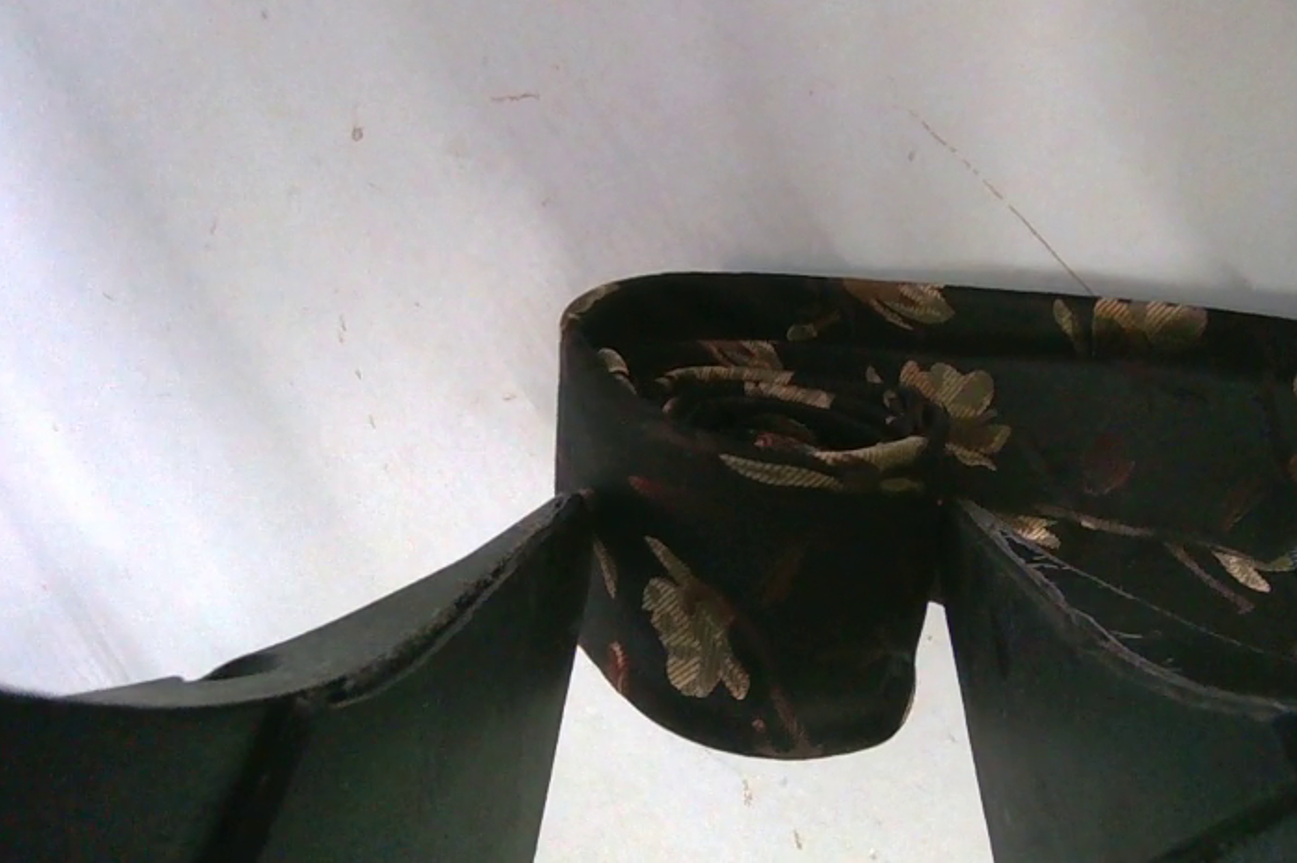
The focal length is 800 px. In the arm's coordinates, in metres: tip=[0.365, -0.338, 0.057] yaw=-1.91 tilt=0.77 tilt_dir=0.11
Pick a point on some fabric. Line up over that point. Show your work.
Fabric: pixel (1173, 439)
Going straight down, the gripper lands at: (757, 513)
Error right in the image ≈ 0.070 m
Error up in the image ≈ 0.014 m
Image right, in the arm's axes = (cos(yaw), sin(yaw)) = (cos(-1.91), sin(-1.91)) = (-0.333, -0.943)
Image up, in the arm's axes = (-sin(yaw), cos(yaw)) = (0.943, -0.333)
Move = error right × image right + error up × image up = 0.070 × (-0.333, -0.943) + 0.014 × (0.943, -0.333) = (-0.010, -0.071) m
Target = tip + move = (0.365, -0.338) + (-0.010, -0.071) = (0.355, -0.409) m
Length of the move = √((-0.010)² + (-0.071)²) = 0.072 m
Lined up to begin with (within 0.02 m)? 0.072 ≥ 0.02, so no
